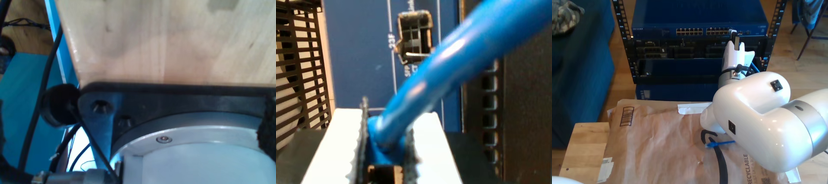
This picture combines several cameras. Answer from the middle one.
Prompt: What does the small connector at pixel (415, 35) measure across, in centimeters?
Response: 1.0 centimeters wide.

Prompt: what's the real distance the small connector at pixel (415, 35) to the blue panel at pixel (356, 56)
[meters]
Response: 0.021 meters or so.

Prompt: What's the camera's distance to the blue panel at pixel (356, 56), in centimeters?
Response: Estimated at 10.3 centimeters.

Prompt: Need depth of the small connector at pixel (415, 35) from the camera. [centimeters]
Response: 9.9 centimeters.

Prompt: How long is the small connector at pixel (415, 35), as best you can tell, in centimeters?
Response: I make the small connector at pixel (415, 35) about 1.6 centimeters.

